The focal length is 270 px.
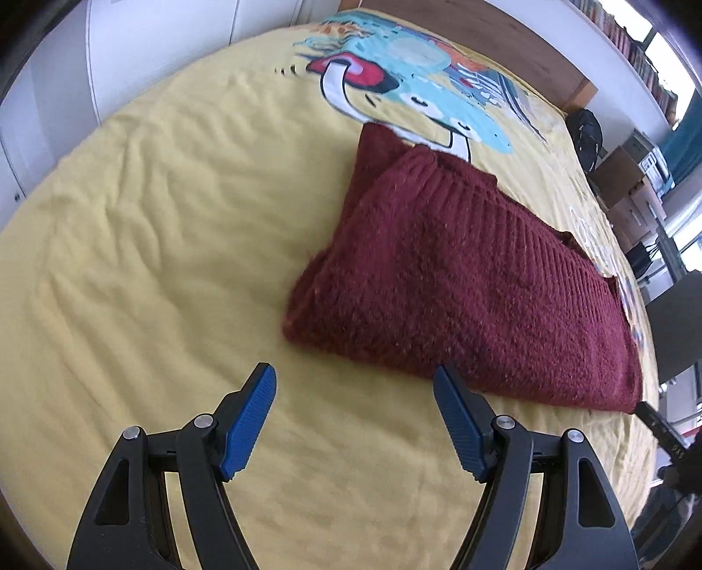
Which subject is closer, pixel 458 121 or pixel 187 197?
pixel 187 197

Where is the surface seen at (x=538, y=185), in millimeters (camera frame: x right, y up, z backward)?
(363, 214, -402)

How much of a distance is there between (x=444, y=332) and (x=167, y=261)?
0.197 metres

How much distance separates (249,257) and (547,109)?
5.310 feet

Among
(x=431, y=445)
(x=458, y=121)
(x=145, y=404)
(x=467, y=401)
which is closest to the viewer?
(x=467, y=401)

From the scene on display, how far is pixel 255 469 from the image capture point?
0.132 meters

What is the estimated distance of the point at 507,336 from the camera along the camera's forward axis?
0.584 feet

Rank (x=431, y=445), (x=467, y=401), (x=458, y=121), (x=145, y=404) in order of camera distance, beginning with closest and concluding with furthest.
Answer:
1. (x=467, y=401)
2. (x=145, y=404)
3. (x=431, y=445)
4. (x=458, y=121)

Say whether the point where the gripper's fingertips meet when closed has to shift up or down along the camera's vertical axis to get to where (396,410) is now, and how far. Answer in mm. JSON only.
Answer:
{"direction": "down", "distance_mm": 45}

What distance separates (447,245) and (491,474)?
0.165m

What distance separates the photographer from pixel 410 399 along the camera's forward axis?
0.177 meters

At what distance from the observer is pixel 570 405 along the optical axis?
198mm

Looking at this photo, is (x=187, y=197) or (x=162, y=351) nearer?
(x=162, y=351)

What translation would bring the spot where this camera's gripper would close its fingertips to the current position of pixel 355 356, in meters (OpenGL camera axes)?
(0.002, -0.002, -0.028)

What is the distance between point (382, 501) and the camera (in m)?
0.142

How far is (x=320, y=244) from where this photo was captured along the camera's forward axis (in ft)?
0.653

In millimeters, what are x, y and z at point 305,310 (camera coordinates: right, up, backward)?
(-27, -9, -156)

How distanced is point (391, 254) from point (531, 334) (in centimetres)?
13.8

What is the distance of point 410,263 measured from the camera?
0.177m

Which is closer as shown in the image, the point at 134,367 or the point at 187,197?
the point at 134,367

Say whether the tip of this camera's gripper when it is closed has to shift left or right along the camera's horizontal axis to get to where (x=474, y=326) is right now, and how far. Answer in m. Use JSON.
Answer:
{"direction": "right", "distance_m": 0.083}

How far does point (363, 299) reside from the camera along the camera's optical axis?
0.515ft

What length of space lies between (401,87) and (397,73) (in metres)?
0.112

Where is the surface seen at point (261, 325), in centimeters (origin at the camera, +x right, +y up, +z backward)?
(-5.6, -2.0, -16.1)

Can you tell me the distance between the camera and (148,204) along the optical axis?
0.174 metres

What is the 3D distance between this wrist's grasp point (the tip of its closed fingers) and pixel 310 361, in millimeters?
46

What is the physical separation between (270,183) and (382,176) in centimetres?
9.6
